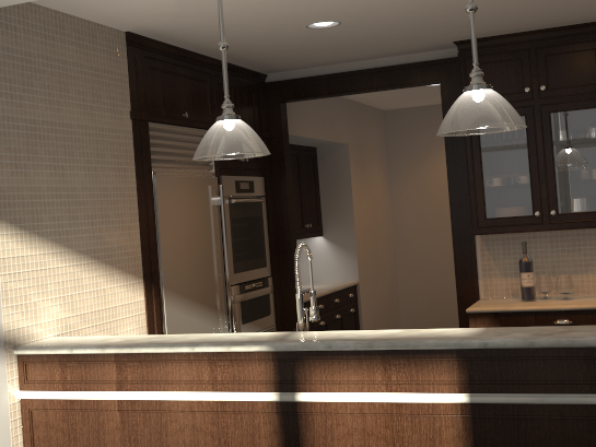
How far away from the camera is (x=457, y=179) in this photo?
6650mm

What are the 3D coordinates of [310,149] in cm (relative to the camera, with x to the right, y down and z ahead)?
(10, -68, 883)

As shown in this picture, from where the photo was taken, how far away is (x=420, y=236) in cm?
1033

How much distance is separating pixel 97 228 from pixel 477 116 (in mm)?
2018

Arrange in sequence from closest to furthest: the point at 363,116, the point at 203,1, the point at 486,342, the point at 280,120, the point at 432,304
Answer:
the point at 486,342
the point at 203,1
the point at 280,120
the point at 363,116
the point at 432,304

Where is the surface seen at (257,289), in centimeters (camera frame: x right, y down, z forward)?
(-28, 44, 655)

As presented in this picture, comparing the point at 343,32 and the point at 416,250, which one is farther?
the point at 416,250

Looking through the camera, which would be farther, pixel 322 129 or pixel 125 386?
pixel 322 129

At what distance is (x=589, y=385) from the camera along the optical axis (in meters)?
3.24

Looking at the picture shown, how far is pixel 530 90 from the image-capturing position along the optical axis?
6.20 meters

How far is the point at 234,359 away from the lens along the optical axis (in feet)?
11.9

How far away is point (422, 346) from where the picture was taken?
11.1ft

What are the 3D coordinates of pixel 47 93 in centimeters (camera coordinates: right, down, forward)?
(-113, -59, 428)

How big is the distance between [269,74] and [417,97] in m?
2.74

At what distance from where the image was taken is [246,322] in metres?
6.32

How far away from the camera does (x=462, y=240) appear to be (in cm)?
666

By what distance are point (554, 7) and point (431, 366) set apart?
9.28 feet

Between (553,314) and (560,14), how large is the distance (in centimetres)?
175

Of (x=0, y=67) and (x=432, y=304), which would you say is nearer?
(x=0, y=67)

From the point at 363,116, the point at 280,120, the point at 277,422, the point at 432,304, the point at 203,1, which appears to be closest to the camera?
the point at 277,422

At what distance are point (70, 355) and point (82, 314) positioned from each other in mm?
611

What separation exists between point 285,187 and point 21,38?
3.19m

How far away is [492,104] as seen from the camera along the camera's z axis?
349 centimetres
